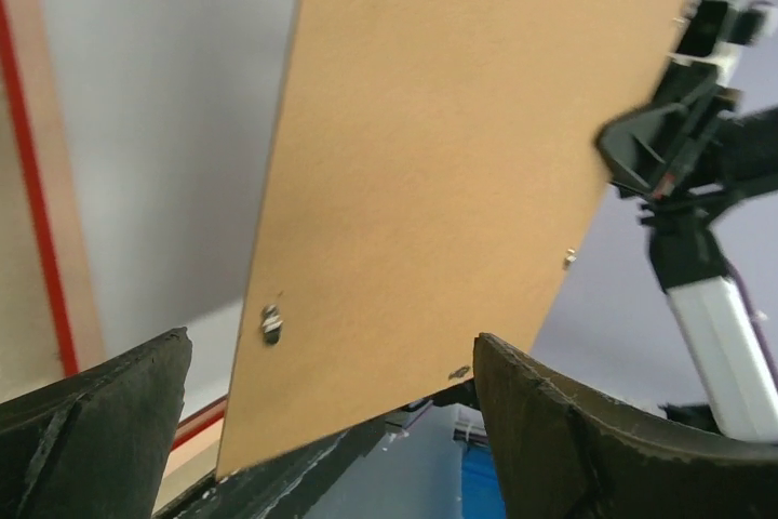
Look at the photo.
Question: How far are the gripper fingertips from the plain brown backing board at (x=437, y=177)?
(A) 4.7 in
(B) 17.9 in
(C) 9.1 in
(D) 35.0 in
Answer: A

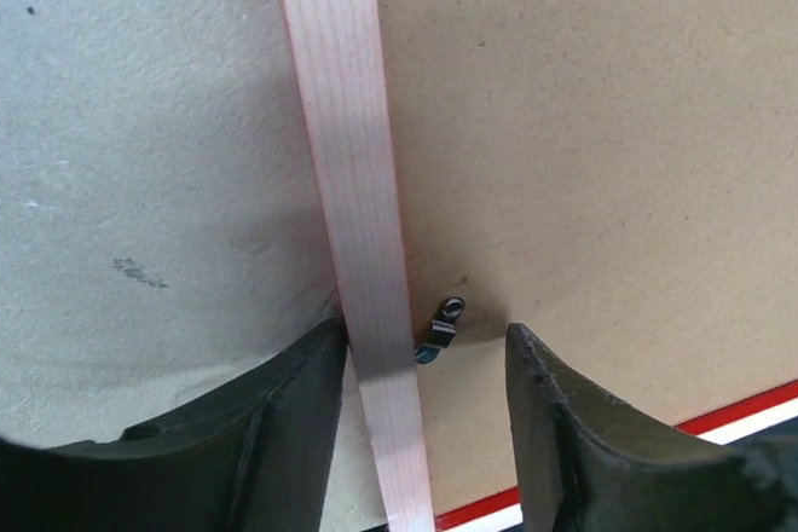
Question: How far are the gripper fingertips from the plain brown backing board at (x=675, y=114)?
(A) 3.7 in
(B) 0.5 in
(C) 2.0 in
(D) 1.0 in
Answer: A

